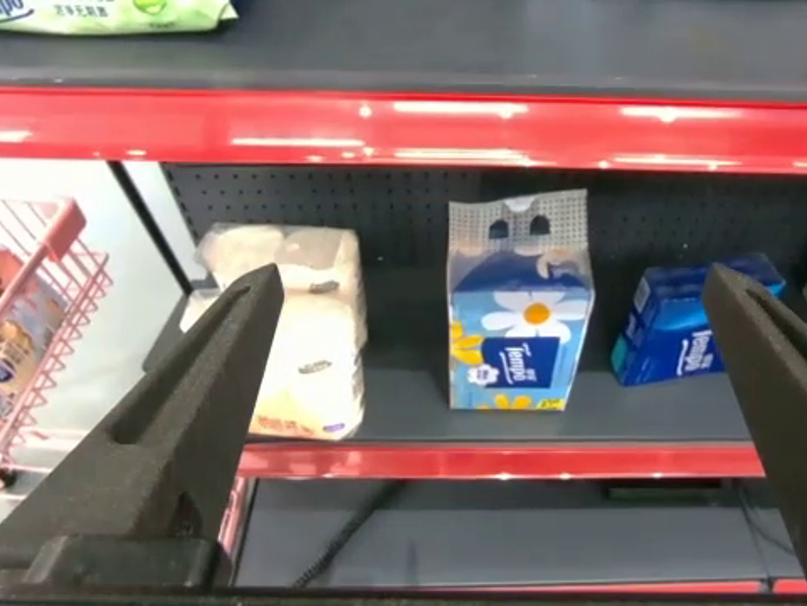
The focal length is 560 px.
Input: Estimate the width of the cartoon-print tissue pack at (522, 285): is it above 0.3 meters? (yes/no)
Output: no
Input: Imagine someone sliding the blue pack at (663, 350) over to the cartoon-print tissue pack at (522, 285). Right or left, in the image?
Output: left
